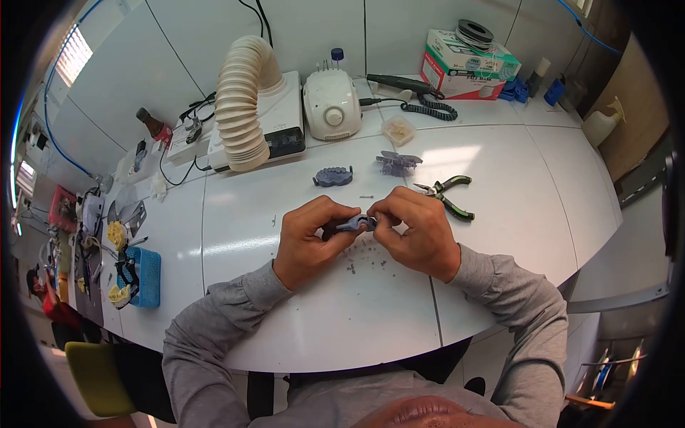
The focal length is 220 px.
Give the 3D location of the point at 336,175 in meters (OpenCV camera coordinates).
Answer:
(-0.014, -0.054, 0.363)

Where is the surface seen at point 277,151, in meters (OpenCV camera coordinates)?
(-0.119, -0.098, 0.365)

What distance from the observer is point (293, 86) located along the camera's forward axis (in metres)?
0.39

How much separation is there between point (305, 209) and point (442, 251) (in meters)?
0.17

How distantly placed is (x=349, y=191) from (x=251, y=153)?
17.8 cm

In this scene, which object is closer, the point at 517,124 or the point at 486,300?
the point at 486,300

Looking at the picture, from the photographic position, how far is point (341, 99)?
0.36 meters

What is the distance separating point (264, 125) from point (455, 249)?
368 millimetres

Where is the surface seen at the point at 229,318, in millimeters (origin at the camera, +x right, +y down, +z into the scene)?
(-165, 158, 250)

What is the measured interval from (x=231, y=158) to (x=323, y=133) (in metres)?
0.18

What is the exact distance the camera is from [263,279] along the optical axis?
0.28 m

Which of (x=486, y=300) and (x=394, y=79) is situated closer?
(x=486, y=300)

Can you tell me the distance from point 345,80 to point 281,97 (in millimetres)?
127

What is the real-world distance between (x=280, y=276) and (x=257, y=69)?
0.917 ft

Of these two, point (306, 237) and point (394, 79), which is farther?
point (394, 79)

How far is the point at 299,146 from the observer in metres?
0.37

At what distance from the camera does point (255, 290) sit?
268mm

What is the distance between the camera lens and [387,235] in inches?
10.36

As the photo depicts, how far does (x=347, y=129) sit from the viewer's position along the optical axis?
391mm

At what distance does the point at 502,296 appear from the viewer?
0.770 ft

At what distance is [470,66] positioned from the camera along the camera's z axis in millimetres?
326
